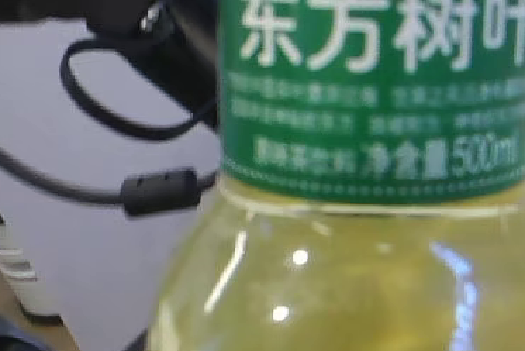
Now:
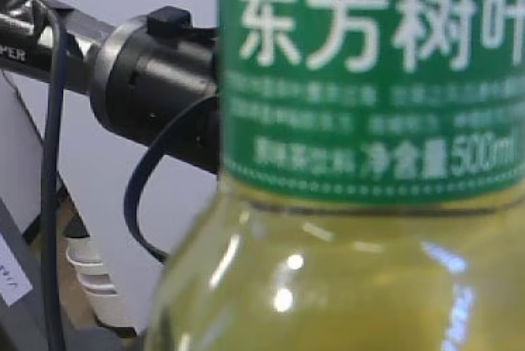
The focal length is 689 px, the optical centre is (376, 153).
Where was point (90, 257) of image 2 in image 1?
[9, 245]
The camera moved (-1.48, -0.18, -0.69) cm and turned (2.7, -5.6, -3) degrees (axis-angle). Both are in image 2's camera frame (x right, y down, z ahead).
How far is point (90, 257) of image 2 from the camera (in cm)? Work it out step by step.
Same point in image 1: (9, 245)
Lens distortion: small
Corrected for the turn = (9, 245) rotated by (-2.7, 5.6, 3) degrees = (84, 256)
Disparity in x = 84 - 90 = -6 px, too small to triangulate
Depth ~ 268.9 cm
